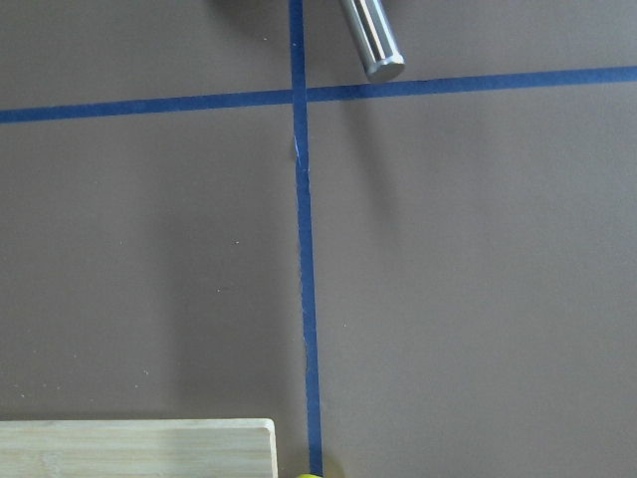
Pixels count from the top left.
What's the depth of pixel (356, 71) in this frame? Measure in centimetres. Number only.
32.9

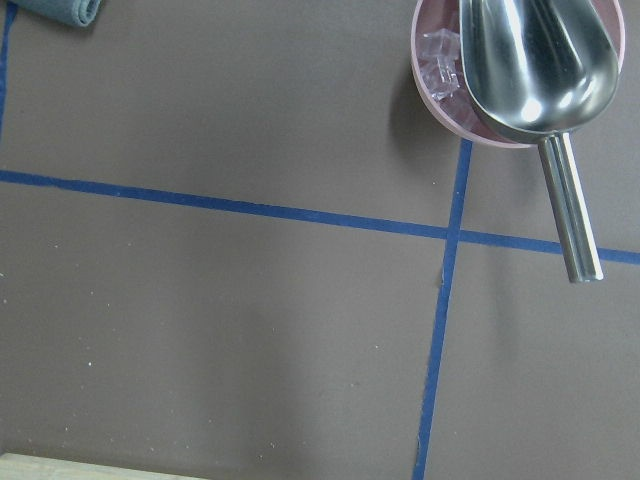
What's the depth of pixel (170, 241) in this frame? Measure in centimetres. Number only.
39.6

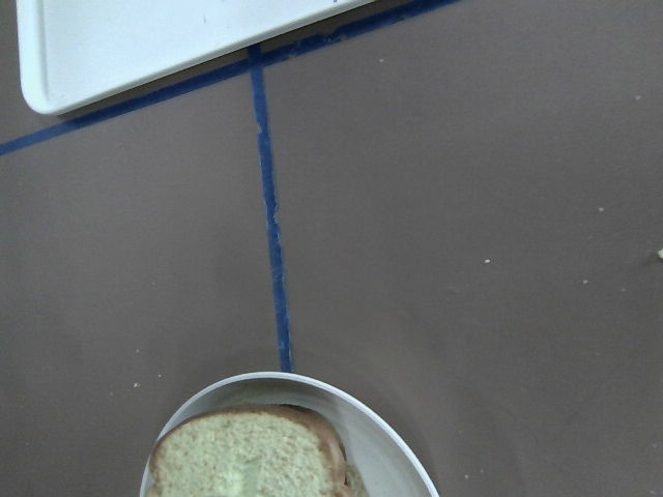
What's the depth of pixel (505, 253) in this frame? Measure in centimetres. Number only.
26.1

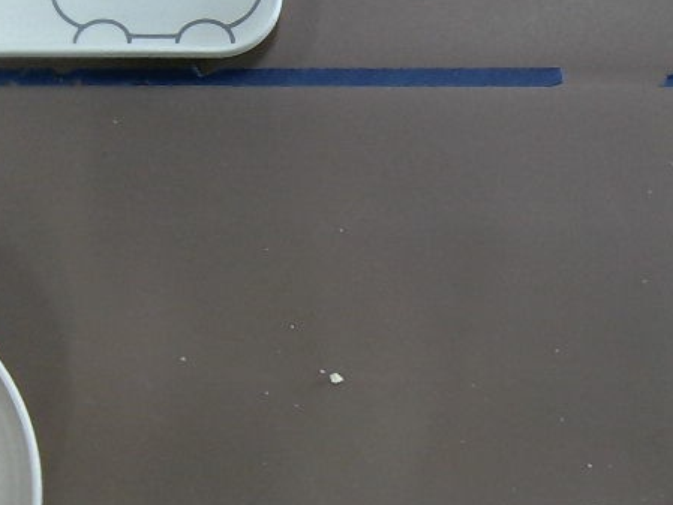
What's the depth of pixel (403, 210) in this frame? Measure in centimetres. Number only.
36.8

